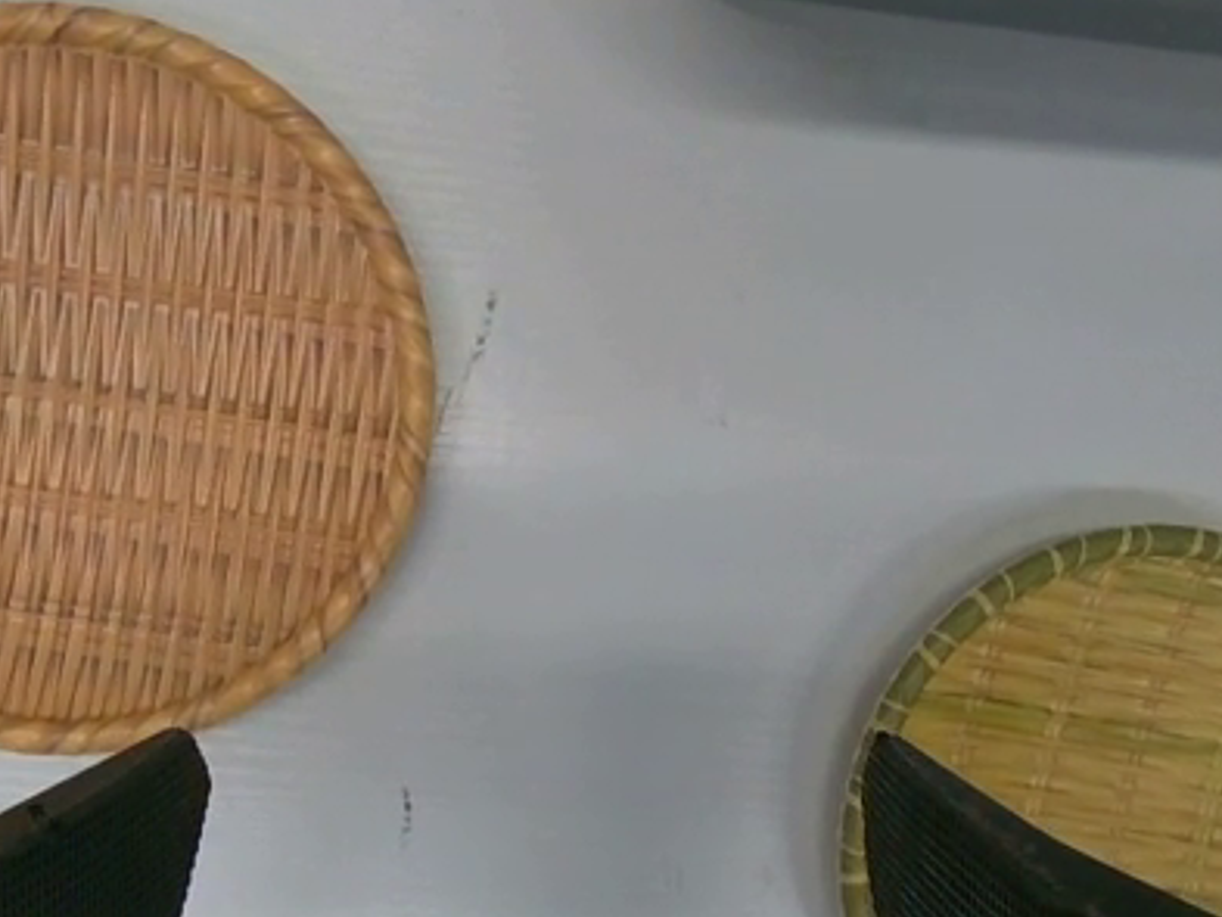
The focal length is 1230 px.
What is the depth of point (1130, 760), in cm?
34.8
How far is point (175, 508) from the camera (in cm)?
30.6
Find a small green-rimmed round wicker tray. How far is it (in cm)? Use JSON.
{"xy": [1158, 685], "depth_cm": 34.7}
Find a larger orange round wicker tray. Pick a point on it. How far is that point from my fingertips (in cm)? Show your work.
Where the fingertips would meet: at (525, 754), depth ~ 14.9 cm
Larger orange round wicker tray: at (48, 334), depth ~ 29.8 cm
Ahead = object depth - fingertip depth = 29.8 - 14.9 = 14.9 cm
Right of the fingertips ~ -12.3 cm
Down from the fingertips ~ -8.6 cm
Straight-line distance = sqrt(ahead**2 + right**2 + down**2) = sqrt(14.9**2 + (-12.3)**2 + (-8.6)**2) = 21.1 cm
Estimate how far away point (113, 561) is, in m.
0.305
